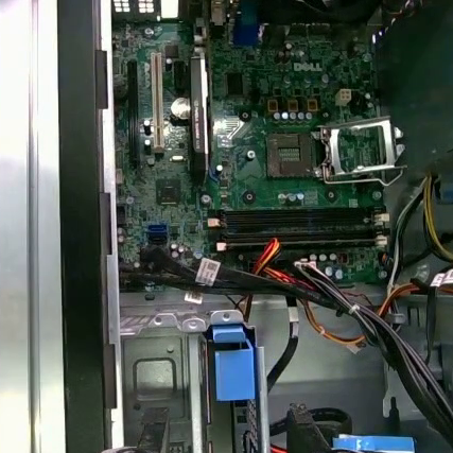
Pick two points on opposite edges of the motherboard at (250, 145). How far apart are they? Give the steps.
Actual size ~ 20.2 cm
Opposite edges: (250, 45), (250, 265)
Apparent size = 265 - 45 = 220 px
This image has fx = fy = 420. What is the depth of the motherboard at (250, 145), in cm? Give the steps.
Distance from the camera = focal length * actual size / apparent size = 420 * 20.2 / 220 = 38.6 cm
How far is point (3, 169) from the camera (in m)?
0.376
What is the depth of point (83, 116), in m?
0.210
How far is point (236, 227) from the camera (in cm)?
36.4
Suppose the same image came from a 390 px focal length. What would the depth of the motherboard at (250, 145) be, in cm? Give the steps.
Distance from the camera = focal length * actual size / apparent size = 390 * 20.2 / 220 = 35.8 cm
